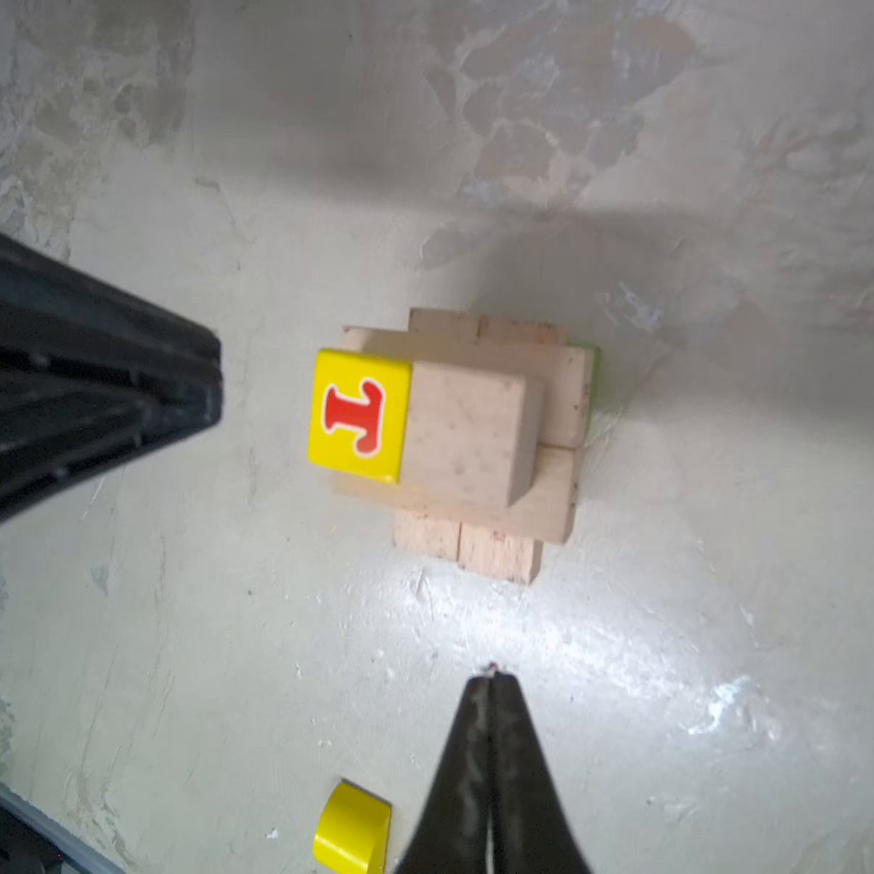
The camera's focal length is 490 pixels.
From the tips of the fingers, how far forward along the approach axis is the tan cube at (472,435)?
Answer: 4.3 centimetres.
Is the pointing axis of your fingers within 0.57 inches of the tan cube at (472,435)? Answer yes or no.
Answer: No
